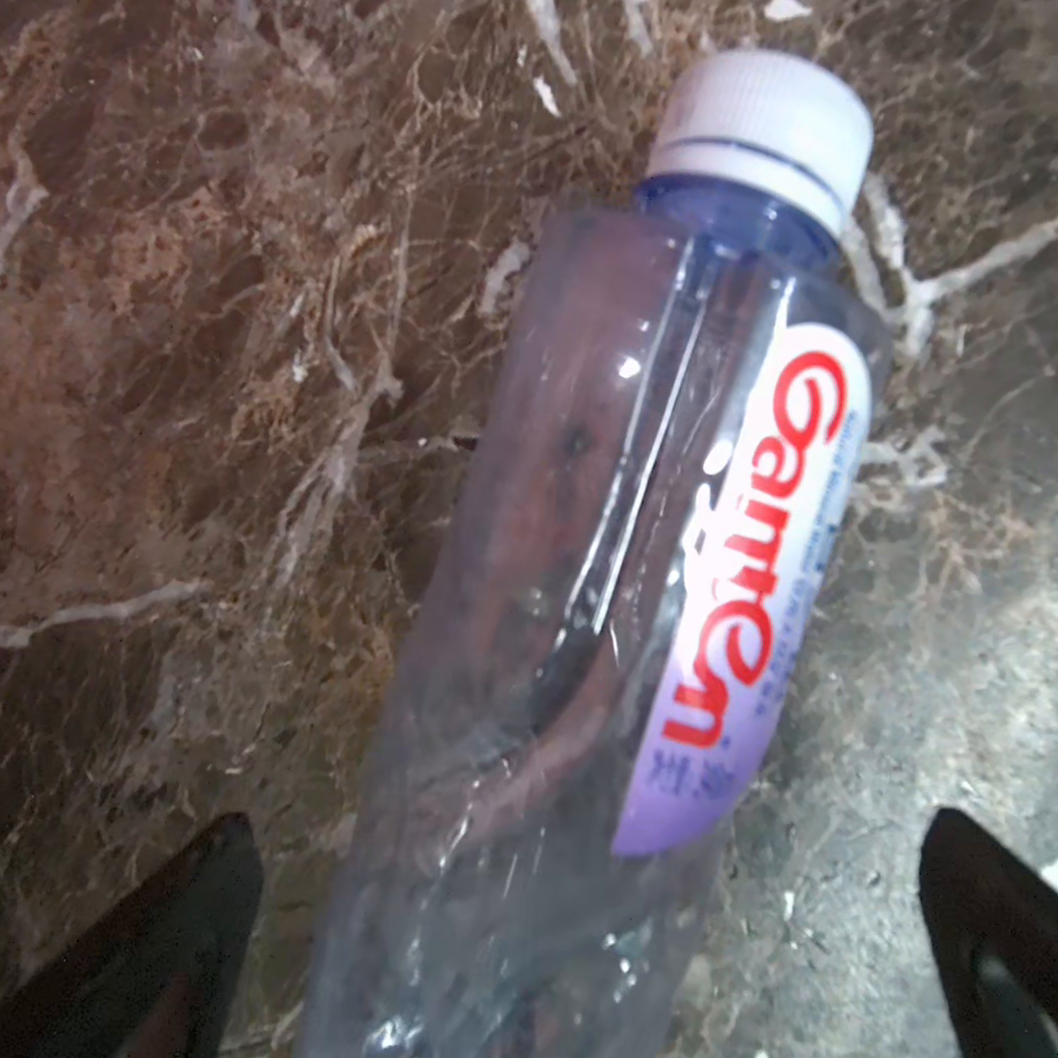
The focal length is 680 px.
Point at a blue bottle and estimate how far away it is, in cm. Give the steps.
Pixel: (595, 664)
Opposite edges: (448, 537), (795, 654)
Apparent size = √((795 - 448)² + (654 - 537)²) = 366 px
True size ≈ 4.8 cm
Distance = focal length × true size / apparent size = 680 × 4.8 / 366 = 8.9 cm
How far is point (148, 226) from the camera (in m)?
0.144
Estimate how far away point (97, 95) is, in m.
0.146
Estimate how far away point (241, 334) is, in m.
0.142
